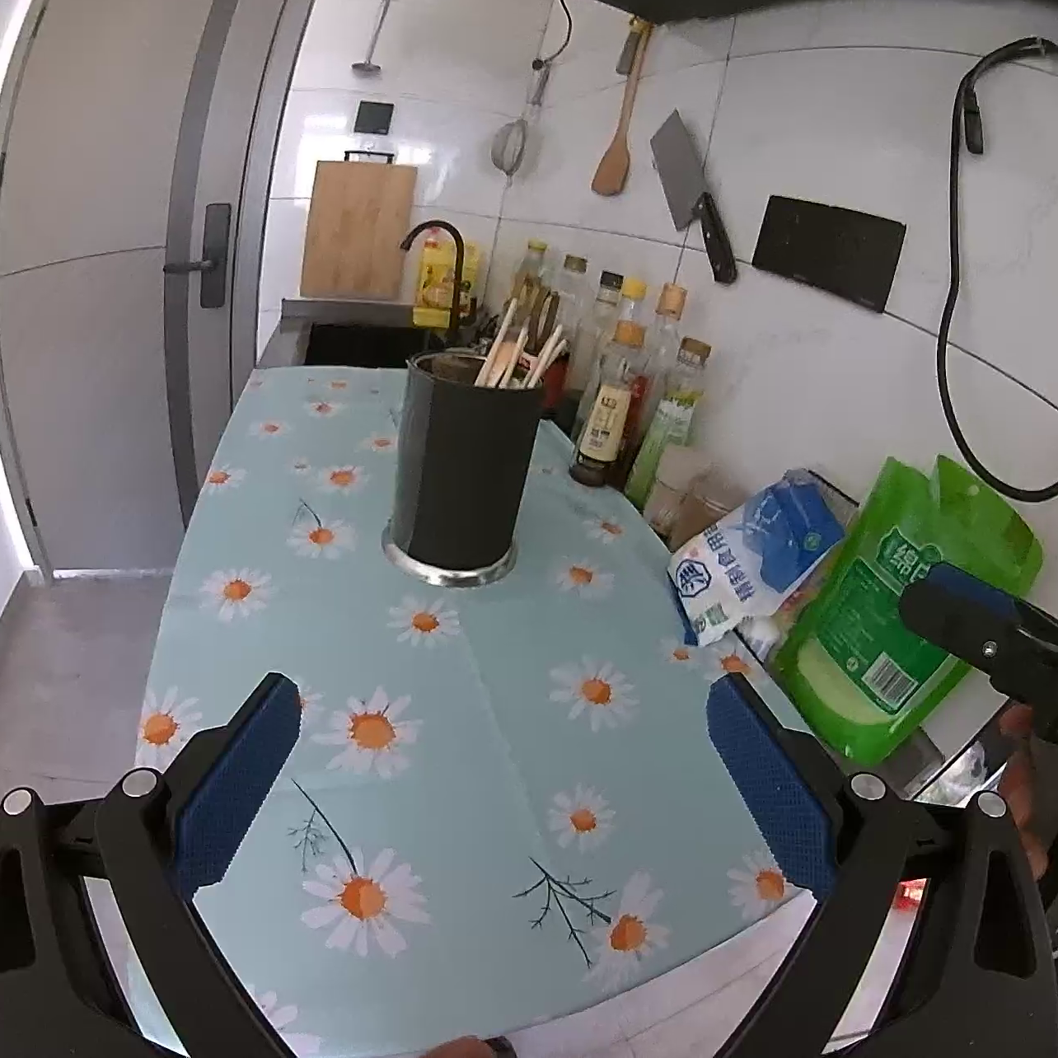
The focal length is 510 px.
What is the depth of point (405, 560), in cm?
41.4
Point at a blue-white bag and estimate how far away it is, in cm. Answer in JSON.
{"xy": [753, 556], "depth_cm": 41.6}
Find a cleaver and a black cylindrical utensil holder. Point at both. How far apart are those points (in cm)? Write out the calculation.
Cleaver: pixel (687, 185), depth: about 50.3 cm
Black cylindrical utensil holder: pixel (461, 474), depth: about 36.6 cm
Offset across the image: about 47.9 cm
Depth offset = 50.3 - 36.6 = 13.7 cm
Total distance = sqrt(offset across the image^2 + depth offset^2) = sqrt(47.9^2 + 13.7^2) = 49.8 cm
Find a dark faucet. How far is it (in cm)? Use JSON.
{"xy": [457, 275], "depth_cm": 107.8}
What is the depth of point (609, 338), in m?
0.641
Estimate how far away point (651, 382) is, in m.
0.558
